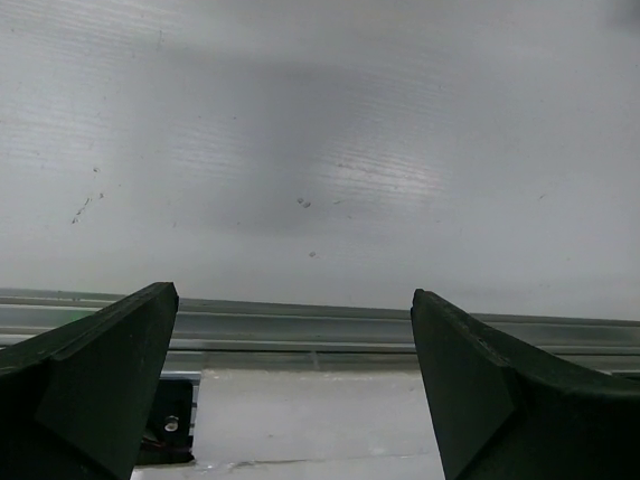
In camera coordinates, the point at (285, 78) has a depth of 226 millimetres.
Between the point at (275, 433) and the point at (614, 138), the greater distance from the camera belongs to the point at (275, 433).
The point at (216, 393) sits 351 millimetres from the camera.
